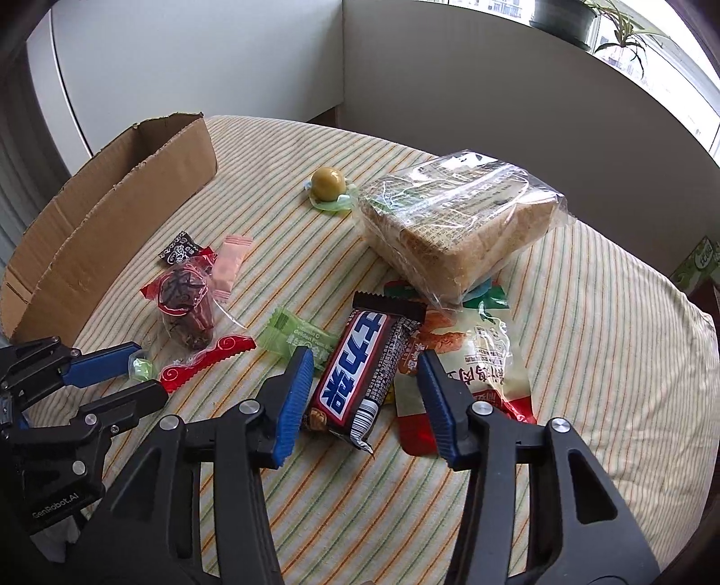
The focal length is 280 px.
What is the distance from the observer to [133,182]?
0.463 ft

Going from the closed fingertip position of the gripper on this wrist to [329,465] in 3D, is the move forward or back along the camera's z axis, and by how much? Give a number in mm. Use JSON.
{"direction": "back", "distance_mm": 24}

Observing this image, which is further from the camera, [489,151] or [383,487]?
[489,151]

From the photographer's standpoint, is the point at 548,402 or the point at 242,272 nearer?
the point at 548,402

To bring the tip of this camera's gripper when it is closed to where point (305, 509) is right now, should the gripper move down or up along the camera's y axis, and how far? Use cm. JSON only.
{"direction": "down", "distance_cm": 6.4}

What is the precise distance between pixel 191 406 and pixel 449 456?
0.413 ft

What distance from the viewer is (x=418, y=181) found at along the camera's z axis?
0.154 metres

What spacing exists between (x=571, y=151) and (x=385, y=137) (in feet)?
1.593

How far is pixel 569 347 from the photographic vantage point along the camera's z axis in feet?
0.449

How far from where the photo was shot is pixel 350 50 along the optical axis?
512 mm

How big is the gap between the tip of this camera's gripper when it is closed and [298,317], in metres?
0.042

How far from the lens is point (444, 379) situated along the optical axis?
0.304ft

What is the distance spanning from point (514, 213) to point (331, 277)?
108mm

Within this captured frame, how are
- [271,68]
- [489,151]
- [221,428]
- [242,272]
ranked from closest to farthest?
[221,428], [242,272], [271,68], [489,151]

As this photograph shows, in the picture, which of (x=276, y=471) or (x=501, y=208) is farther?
(x=501, y=208)

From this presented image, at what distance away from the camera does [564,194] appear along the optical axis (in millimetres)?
521

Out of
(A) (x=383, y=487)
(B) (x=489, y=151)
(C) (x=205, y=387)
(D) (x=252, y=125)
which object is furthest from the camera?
(B) (x=489, y=151)

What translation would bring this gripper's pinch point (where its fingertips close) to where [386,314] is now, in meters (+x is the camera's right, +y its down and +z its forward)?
(0.010, -0.022, 0.002)

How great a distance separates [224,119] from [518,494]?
0.489 m

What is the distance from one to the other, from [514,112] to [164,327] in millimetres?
689

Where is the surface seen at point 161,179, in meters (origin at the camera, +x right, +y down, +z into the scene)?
(-0.161, -0.084, 0.167)

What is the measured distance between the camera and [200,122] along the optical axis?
7.03 inches

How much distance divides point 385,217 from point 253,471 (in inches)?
4.74

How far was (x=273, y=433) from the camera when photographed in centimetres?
6.8

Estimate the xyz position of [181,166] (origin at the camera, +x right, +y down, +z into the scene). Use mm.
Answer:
(-152, -99, 181)

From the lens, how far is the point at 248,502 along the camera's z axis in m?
0.042

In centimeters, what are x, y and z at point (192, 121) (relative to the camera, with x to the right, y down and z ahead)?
(-15.9, -15.3, 19.1)
